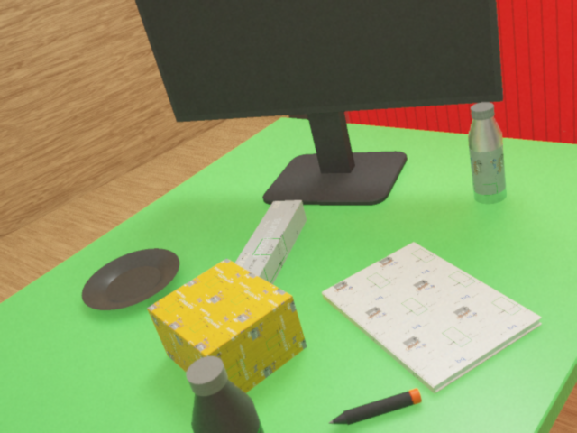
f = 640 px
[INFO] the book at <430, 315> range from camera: 0.732 metres
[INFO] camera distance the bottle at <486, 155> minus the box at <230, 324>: 0.187 metres
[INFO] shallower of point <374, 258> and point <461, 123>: Point <374, 258>
